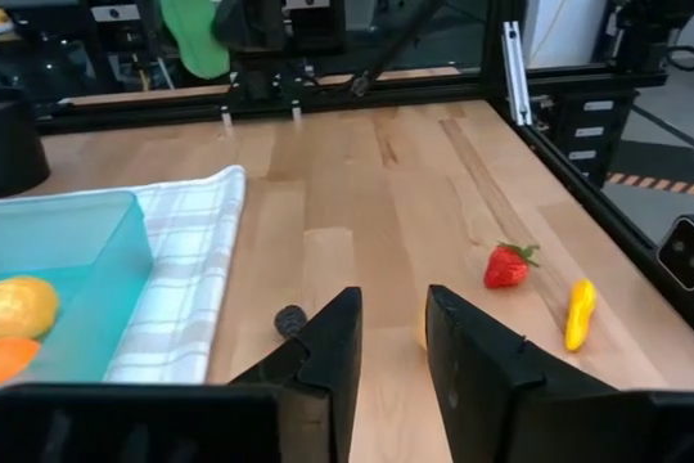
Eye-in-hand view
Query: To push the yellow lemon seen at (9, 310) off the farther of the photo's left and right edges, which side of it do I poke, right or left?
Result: left
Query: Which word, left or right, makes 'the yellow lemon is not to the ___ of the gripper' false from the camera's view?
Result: left
